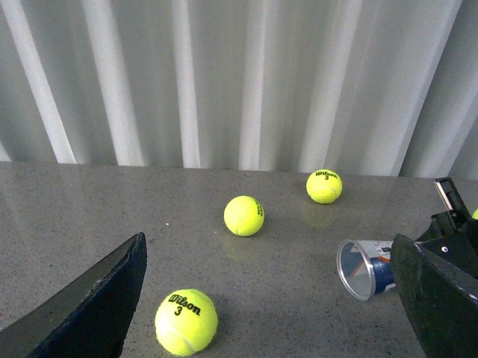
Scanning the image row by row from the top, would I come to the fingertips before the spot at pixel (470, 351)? Yes.
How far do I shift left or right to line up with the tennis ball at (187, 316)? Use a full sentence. The off-center distance of the tennis ball at (187, 316) from the gripper centerline is 6.2 cm to the left.
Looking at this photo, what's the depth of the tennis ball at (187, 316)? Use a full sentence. Looking through the camera, the tennis ball at (187, 316) is about 30.8 cm away.
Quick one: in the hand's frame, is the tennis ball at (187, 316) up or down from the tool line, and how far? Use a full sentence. In the wrist camera image, the vertical offset of the tennis ball at (187, 316) from the gripper's pointing line is 20.4 cm down.
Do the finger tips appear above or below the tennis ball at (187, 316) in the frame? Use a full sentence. The finger tips appear above the tennis ball at (187, 316) in the frame.
